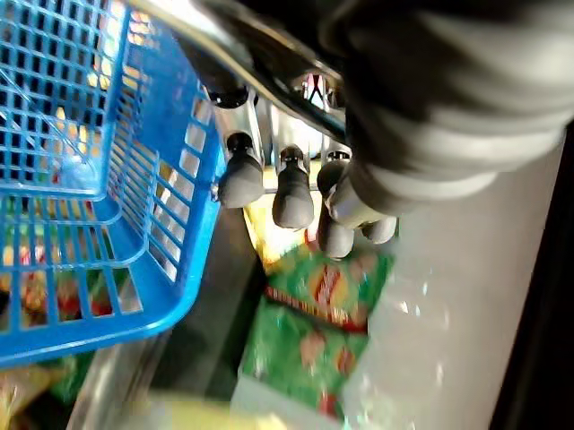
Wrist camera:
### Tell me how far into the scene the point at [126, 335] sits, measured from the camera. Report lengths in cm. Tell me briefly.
19.2 centimetres, roughly.

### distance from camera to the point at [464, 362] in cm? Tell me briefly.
Approximately 47.2 centimetres.

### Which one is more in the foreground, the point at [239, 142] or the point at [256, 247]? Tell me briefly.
The point at [239, 142], it seems.

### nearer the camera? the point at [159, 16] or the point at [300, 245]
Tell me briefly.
The point at [159, 16] sits closer.

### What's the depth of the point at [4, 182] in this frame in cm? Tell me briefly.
27.0 centimetres or so.

